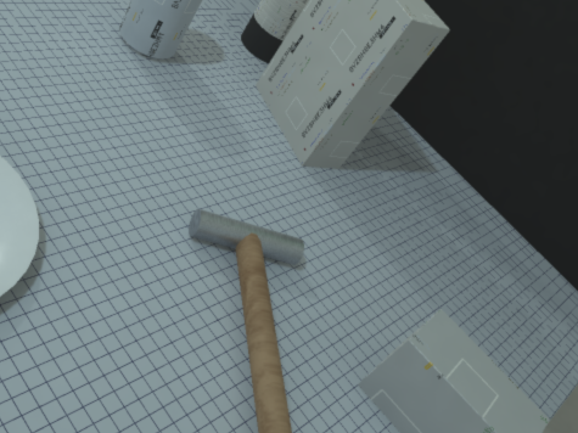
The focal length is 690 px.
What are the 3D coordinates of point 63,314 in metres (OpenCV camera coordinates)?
(-0.168, 0.073, 0.502)

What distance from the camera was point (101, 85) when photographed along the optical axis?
2.337 ft

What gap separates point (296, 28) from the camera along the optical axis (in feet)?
2.70

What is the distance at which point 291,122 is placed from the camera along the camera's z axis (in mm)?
826

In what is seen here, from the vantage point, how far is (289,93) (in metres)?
0.83

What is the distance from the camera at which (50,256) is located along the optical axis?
1.739 feet

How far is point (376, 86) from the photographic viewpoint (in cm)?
75.0

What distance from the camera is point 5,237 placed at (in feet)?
1.66

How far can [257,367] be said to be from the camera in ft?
1.79

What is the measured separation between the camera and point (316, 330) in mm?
638
